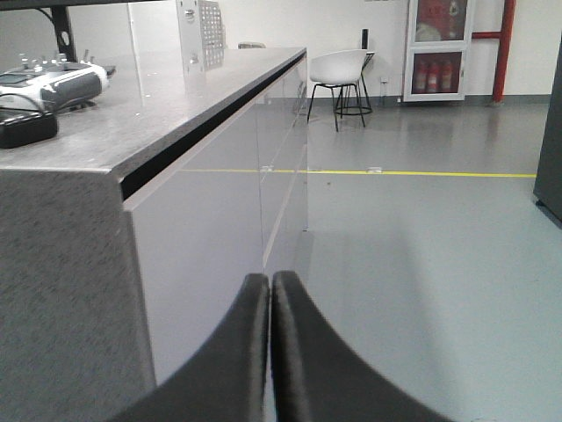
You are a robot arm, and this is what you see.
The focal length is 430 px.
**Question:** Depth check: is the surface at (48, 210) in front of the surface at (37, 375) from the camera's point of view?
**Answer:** yes

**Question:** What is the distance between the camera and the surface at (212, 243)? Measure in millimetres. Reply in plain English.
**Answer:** Approximately 716 millimeters.

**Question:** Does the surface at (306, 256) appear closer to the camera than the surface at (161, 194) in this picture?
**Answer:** no

